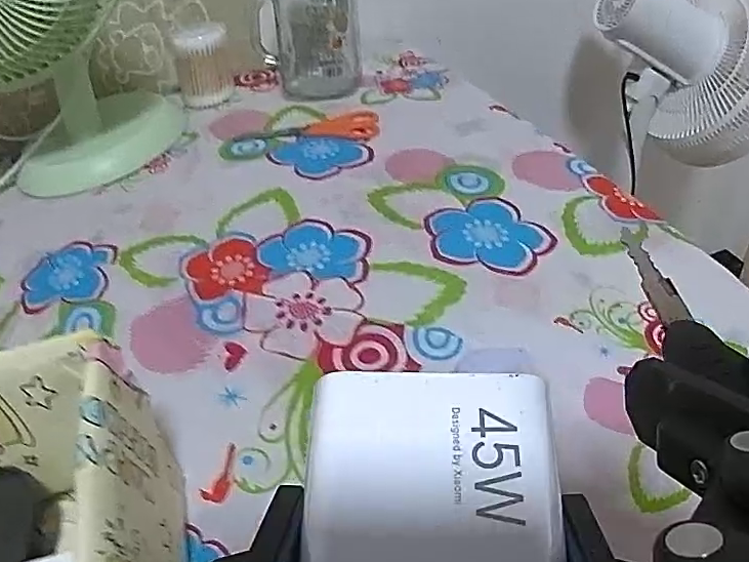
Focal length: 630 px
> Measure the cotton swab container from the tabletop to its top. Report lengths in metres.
Around 0.073 meters
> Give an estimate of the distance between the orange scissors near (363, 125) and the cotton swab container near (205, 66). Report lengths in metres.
Around 0.183 meters
